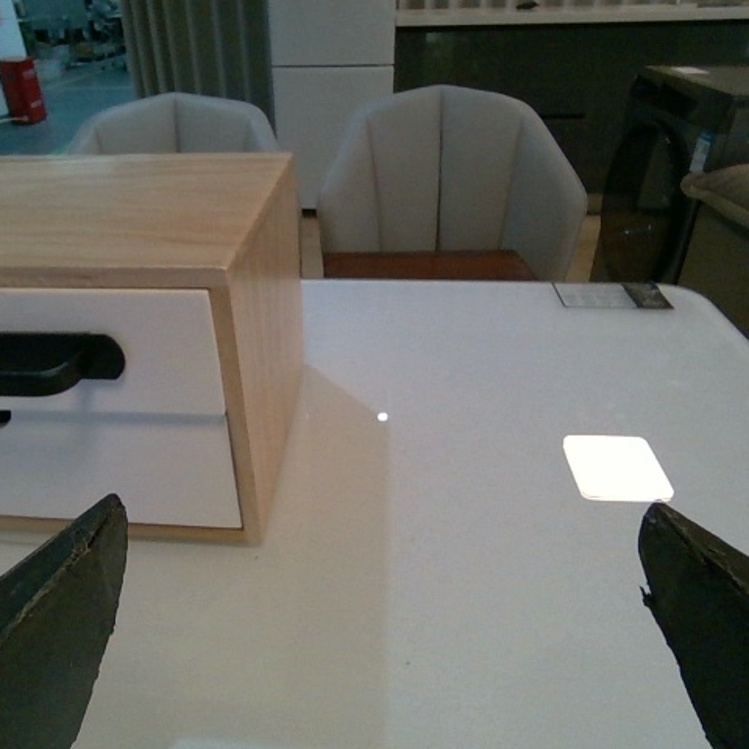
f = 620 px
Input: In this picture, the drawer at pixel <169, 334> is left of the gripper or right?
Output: Left
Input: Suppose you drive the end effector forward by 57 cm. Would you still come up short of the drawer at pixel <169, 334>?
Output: No
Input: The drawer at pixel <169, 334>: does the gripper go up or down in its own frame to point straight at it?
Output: Down
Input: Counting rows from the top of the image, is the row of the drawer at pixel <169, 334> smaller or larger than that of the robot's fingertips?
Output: Smaller
